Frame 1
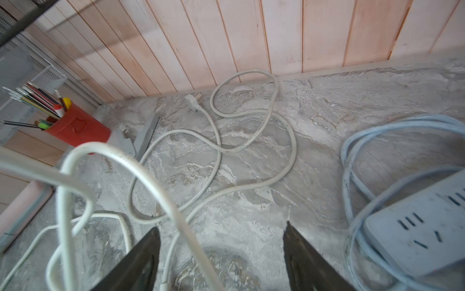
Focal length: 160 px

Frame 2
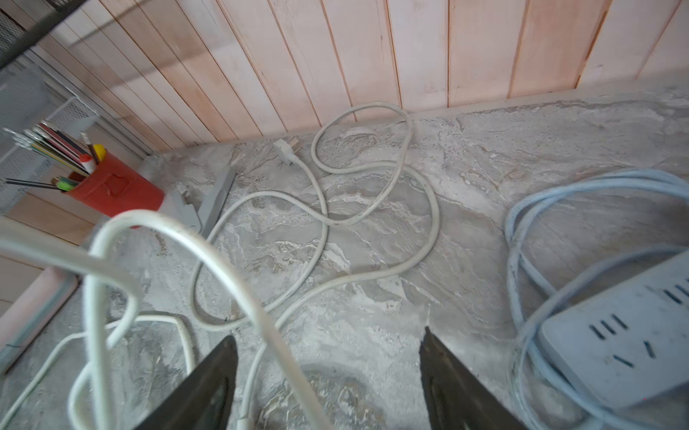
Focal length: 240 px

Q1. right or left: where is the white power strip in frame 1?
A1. Right.

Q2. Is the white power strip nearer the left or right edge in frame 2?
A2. Right.

